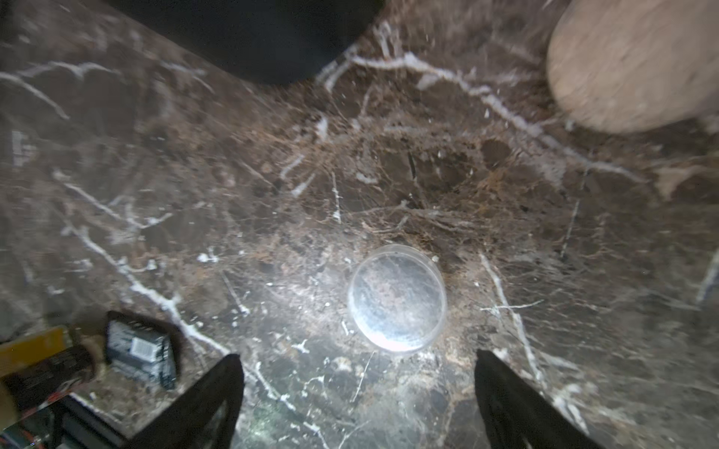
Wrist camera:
gripper to the black packet at [138, 348]: go left or go right?
left
Distance from the jaw tips to the black packet at [138, 348] along the approach axis?
9.4 cm
